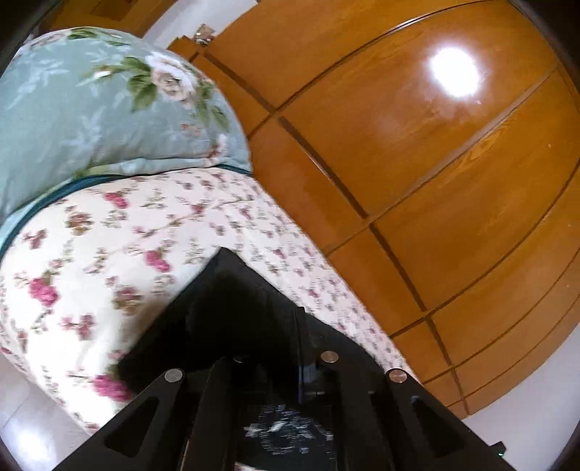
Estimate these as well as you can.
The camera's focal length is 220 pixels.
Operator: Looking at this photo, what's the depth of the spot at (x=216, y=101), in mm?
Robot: ~386 mm
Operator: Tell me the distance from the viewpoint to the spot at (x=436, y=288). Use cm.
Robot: ~57.3 cm
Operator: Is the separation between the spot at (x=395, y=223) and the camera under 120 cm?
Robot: yep
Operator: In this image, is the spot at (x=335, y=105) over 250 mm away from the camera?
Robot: yep
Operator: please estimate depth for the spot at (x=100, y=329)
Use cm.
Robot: ~11.3 cm
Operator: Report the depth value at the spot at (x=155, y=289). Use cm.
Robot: ~17.3 cm
